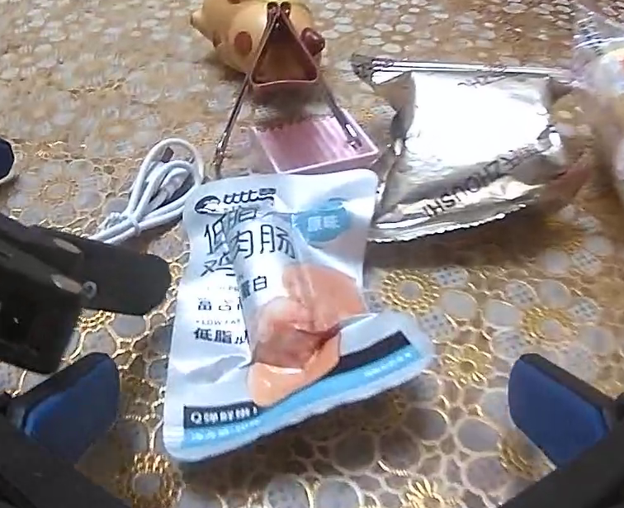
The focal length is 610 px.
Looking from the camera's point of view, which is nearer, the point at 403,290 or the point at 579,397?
the point at 579,397

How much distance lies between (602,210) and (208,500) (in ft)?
0.617

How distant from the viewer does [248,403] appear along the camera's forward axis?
160 millimetres

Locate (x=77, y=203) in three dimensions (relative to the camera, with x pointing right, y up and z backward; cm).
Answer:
(-9.4, 1.9, -23.3)

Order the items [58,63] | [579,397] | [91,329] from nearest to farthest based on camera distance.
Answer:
[579,397], [91,329], [58,63]

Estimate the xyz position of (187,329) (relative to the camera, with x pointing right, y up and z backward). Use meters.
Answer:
(-0.037, -0.023, -0.182)

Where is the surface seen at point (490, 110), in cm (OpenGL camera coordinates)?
(6.5, 5.1, -21.2)

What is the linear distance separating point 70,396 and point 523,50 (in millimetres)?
317

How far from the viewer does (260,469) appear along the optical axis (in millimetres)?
159

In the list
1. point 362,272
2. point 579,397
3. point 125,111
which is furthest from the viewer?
point 125,111

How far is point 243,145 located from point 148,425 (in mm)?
134

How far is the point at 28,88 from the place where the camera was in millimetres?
299

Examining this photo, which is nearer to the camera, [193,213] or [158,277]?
[158,277]

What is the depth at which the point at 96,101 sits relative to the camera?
0.945 ft

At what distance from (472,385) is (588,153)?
9.8 centimetres

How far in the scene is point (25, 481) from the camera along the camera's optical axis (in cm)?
6.6

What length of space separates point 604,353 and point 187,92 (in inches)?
8.72

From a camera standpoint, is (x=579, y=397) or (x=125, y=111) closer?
(x=579, y=397)

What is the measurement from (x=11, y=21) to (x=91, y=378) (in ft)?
1.135

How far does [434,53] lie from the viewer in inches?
12.90

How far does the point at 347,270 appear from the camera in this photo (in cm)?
20.4

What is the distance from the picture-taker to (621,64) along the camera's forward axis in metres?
0.212

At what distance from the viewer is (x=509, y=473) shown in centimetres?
15.7
